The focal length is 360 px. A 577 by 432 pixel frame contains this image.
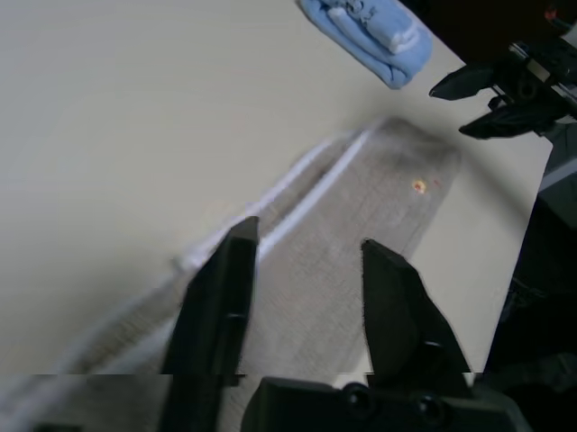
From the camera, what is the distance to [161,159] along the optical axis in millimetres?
260

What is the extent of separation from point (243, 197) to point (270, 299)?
8.2cm

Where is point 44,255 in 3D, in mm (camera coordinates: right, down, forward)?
(-136, 21, 198)

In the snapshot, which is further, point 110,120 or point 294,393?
point 110,120

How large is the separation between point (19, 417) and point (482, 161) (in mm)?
498

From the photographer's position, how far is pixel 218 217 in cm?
25.3

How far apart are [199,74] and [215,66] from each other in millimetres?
23

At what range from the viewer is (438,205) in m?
0.362

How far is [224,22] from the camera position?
0.382 meters

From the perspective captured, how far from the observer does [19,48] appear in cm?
26.2

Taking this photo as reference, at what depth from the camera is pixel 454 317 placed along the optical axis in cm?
29.8

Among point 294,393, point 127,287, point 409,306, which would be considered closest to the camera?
point 294,393

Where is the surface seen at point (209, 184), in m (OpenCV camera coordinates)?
(-0.058, -0.025, 0.265)

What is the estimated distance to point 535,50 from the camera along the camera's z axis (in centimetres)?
27.8

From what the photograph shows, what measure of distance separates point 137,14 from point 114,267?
0.255 metres

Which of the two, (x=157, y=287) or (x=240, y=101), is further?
(x=240, y=101)

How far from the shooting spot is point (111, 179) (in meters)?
0.236

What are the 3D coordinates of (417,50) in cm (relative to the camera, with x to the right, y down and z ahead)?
(17.0, -22.0, 46.4)

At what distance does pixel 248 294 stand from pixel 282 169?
0.737 feet

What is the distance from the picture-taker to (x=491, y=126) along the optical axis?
0.970 ft

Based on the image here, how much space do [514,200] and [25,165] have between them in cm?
49.1

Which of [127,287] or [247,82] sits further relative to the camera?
[247,82]

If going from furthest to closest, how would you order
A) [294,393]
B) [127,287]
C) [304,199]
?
[304,199] → [127,287] → [294,393]
